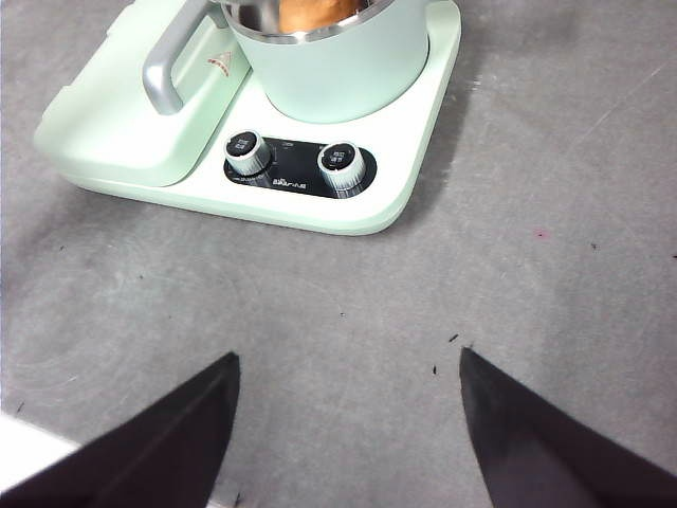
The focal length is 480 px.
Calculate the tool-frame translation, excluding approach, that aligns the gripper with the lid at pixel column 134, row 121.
18.2 centimetres to the left, then 2.8 centimetres up
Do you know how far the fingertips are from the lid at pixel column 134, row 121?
roughly 37.0 centimetres
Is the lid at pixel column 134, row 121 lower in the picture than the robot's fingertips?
no
